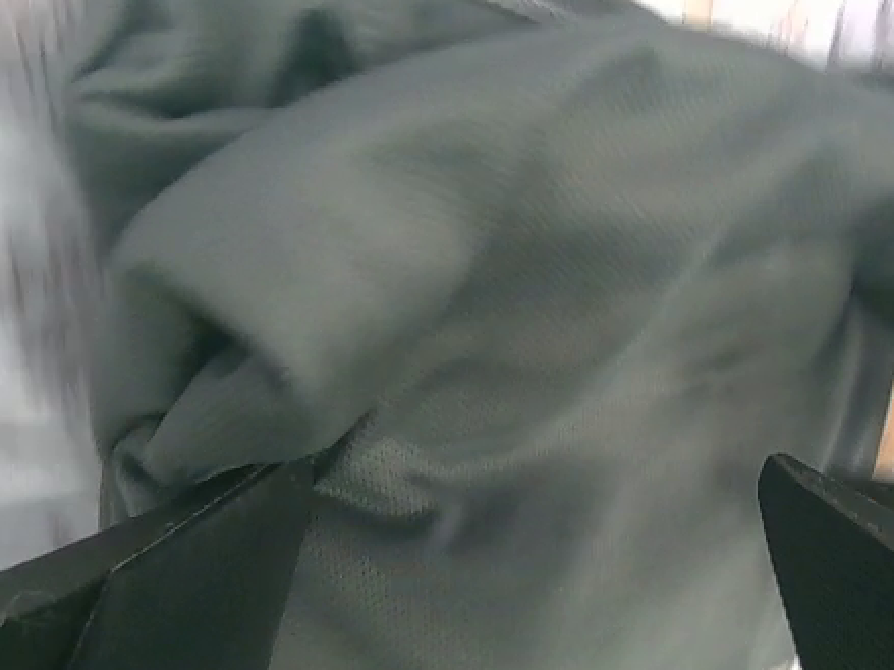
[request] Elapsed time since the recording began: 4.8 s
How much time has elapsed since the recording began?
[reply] The elapsed time is 4.8 seconds.
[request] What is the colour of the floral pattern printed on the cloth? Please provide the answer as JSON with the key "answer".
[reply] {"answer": "The cloth has no floral pattern; it is a plain greyish green."}
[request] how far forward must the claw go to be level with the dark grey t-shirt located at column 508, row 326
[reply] 25 millimetres
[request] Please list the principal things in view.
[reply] Crumpled fabric, two dark gripper fingers
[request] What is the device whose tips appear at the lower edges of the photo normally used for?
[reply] It is normally used for grasping and holding objects.
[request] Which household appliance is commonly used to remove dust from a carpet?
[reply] A vacuum cleaner
